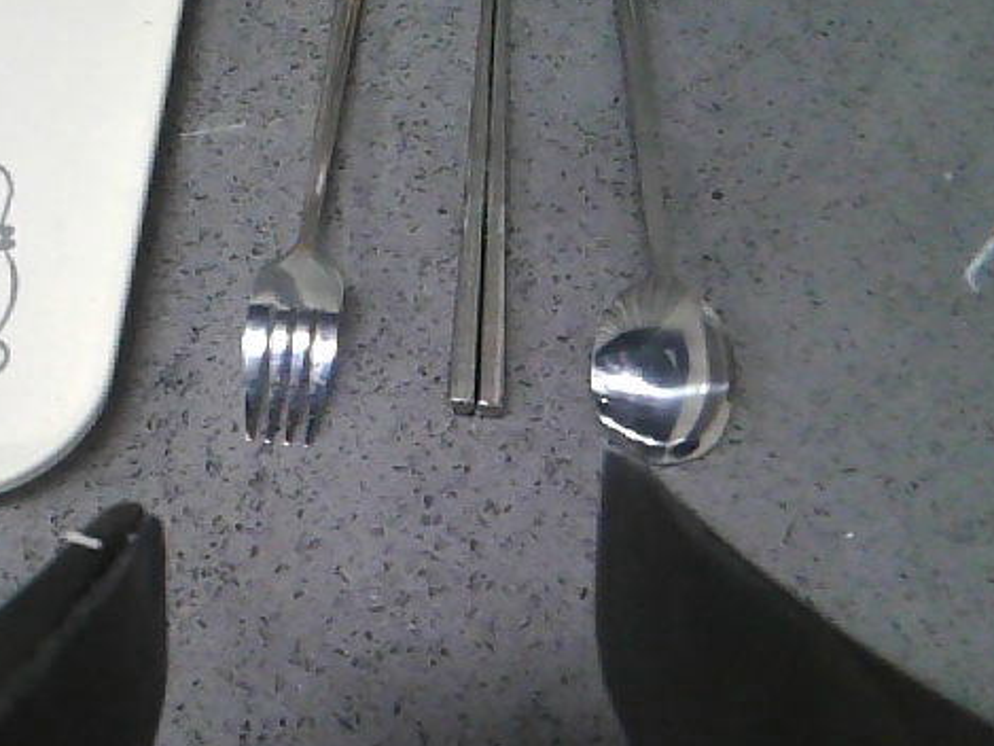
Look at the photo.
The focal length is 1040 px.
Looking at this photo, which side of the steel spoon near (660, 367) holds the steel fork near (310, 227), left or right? left
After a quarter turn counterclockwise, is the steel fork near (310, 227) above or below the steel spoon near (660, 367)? below
